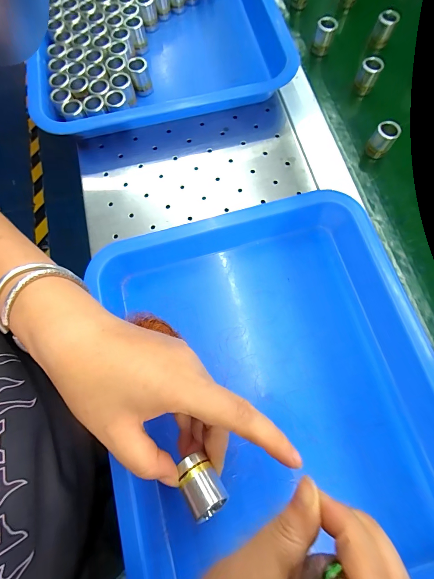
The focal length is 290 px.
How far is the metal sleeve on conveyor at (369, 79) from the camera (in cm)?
35.0
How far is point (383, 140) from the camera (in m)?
0.31
